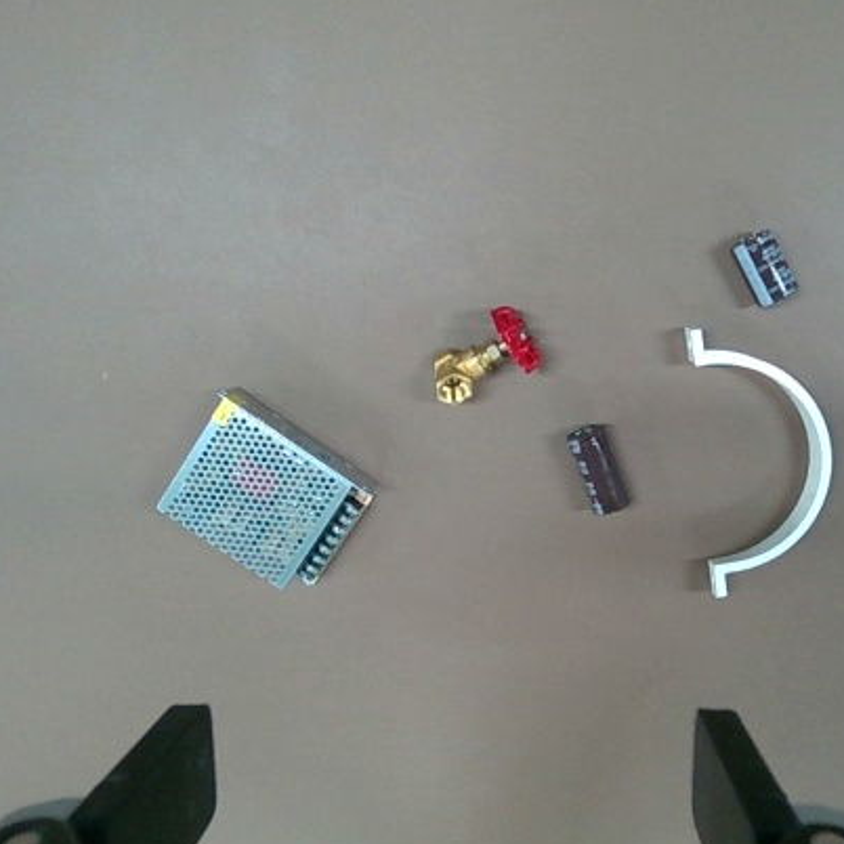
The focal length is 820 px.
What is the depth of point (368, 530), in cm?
62.5
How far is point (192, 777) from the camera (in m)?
0.142
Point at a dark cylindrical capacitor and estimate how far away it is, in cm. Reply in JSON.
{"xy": [588, 441], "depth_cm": 58.4}
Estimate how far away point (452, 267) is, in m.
0.586
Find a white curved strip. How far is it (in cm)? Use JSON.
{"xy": [813, 498], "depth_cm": 58.7}
